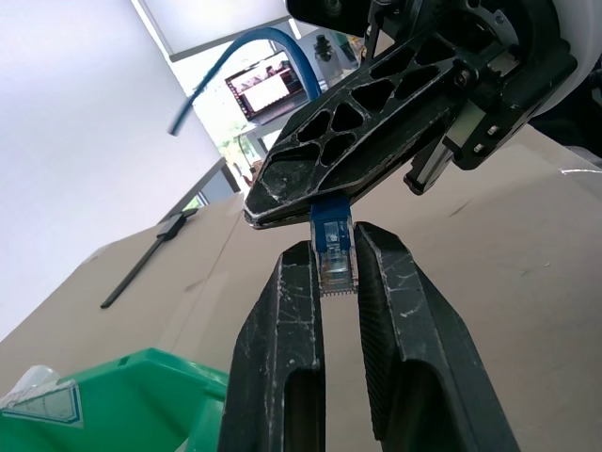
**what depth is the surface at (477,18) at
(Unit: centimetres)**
10.4

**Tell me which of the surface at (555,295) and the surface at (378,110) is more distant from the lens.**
surface at (555,295)

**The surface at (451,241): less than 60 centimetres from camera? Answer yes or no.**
Yes.

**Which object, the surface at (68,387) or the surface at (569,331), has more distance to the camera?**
surface at (68,387)

